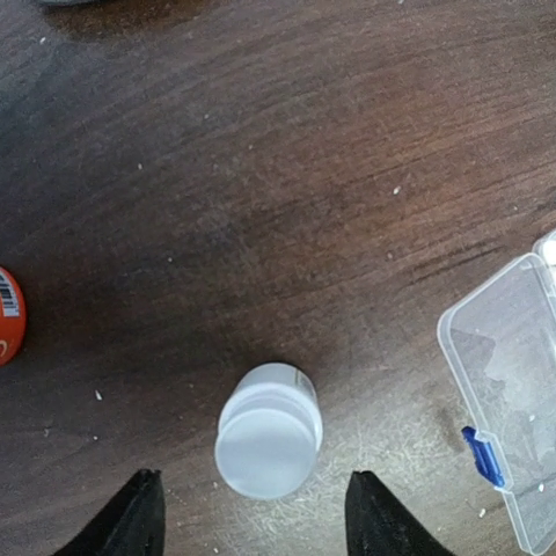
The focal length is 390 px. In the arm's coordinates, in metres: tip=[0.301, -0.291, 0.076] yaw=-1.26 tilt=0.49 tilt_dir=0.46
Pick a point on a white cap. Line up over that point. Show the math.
White cap: pixel (270, 428)
Going straight down, the gripper lands at: (257, 482)
Gap right in the picture ~ 0.003 m
Gap up in the picture ~ 0.017 m
Picture right, in the arm's axes = (cos(yaw), sin(yaw)) = (cos(-1.26), sin(-1.26)) = (0.306, -0.952)
Picture up, in the arm's axes = (-sin(yaw), cos(yaw)) = (0.952, 0.306)
Move = gap right * picture right + gap up * picture up = 0.003 * (0.306, -0.952) + 0.017 * (0.952, 0.306) = (0.017, 0.002) m
Target = tip + move = (0.301, -0.291) + (0.017, 0.002) = (0.318, -0.289) m
Length of the move = sqrt(0.017**2 + 0.002**2) = 0.017 m
Lined up before the move (within 0.02 m)? 0.017 < 0.02, so yes
